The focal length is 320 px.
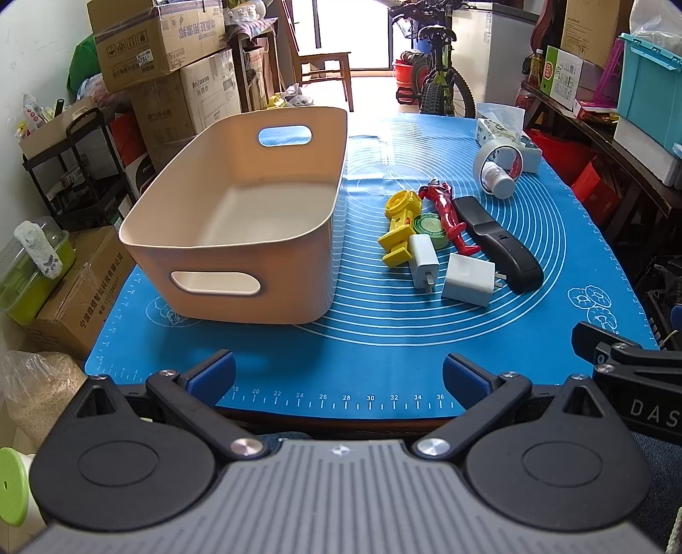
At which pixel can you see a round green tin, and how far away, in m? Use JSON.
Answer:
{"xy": [431, 225], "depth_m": 0.364}

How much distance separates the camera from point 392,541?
36 mm

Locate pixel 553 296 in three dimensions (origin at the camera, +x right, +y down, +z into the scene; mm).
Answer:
(240, 19, 306)

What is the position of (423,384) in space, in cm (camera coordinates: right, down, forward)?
(6.9, 8.9, 25.5)

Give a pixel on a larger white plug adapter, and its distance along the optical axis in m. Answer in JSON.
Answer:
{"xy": [469, 279], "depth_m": 0.293}

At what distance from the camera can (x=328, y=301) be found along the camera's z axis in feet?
0.958

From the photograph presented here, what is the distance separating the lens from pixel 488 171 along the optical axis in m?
0.422

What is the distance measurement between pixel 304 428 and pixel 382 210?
29.1cm

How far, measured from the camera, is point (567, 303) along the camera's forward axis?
0.975 ft

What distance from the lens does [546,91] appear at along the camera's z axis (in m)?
0.895

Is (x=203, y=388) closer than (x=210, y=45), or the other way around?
(x=203, y=388)

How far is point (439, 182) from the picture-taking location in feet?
1.387

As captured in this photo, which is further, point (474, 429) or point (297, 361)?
point (297, 361)

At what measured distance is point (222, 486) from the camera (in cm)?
4.6

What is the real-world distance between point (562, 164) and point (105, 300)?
1655 mm

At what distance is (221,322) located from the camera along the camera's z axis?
0.309 metres

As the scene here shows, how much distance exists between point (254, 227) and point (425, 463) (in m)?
0.391

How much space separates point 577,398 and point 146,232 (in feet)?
1.142

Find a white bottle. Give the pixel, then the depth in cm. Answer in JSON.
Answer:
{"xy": [498, 179], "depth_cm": 39.9}

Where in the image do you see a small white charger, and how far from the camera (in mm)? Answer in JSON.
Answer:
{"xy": [423, 262], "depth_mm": 302}

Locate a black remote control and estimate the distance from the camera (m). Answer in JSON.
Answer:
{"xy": [496, 245], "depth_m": 0.338}

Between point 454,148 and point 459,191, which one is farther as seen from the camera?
point 454,148

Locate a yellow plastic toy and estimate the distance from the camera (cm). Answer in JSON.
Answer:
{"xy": [400, 227], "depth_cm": 33.7}
